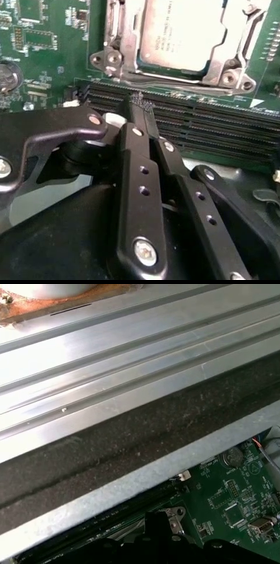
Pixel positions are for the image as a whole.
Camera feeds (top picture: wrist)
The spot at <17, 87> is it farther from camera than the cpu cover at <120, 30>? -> Yes.
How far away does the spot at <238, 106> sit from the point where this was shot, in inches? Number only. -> 7.3
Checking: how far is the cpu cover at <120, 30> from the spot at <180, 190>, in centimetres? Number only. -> 10.7
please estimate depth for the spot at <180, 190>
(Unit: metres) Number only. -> 0.097
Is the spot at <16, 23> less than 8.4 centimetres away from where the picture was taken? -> No.
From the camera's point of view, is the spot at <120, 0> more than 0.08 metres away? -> Yes.
